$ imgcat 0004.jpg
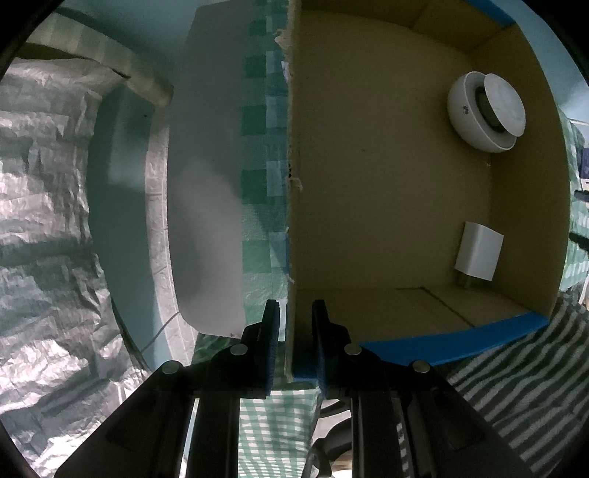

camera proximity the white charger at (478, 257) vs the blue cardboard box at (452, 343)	The blue cardboard box
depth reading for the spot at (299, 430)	65.8 cm
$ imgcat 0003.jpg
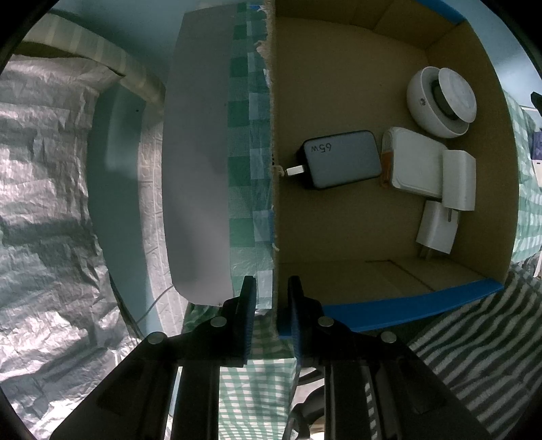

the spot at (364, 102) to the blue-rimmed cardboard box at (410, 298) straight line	18.8 cm
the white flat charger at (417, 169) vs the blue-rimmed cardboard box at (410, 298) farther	The white flat charger
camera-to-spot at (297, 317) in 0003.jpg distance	8.5 cm
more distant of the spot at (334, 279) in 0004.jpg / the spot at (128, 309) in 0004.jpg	The spot at (128, 309) in 0004.jpg
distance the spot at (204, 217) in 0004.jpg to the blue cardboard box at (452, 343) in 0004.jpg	20.7 cm
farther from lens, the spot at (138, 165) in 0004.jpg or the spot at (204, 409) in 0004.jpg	The spot at (138, 165) in 0004.jpg
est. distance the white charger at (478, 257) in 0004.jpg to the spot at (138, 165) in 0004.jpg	60.8 cm
